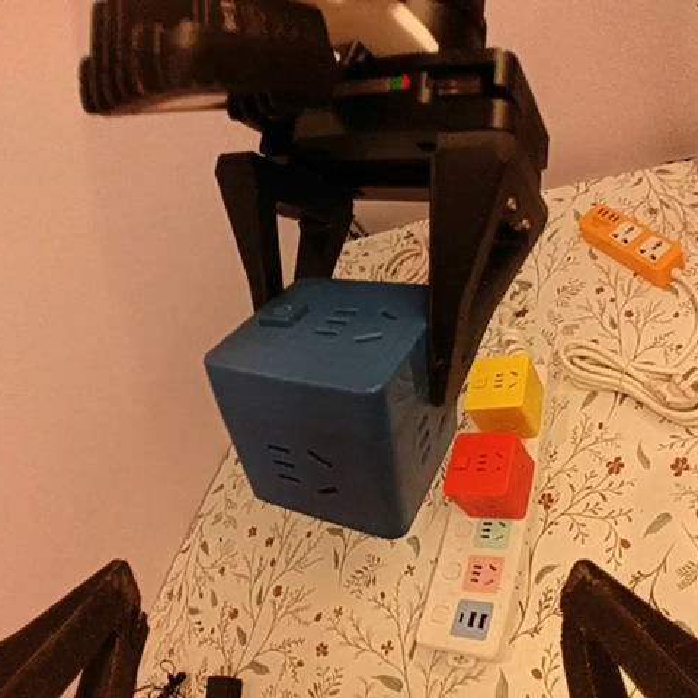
Does nudging the blue cube at pixel column 319, row 381 toward the right edge of the picture mean closing in on the yellow cube socket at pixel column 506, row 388 sideways? Answer: yes
If the yellow cube socket and the blue cube at pixel column 319, row 381 got mixed up and traded places, where would the blue cube at pixel column 319, row 381 sit relative to the yellow cube socket afterward, left or right? Answer: right
Would an on-camera flash light the blue cube at pixel column 319, row 381 less strongly than the yellow cube socket? Answer: no
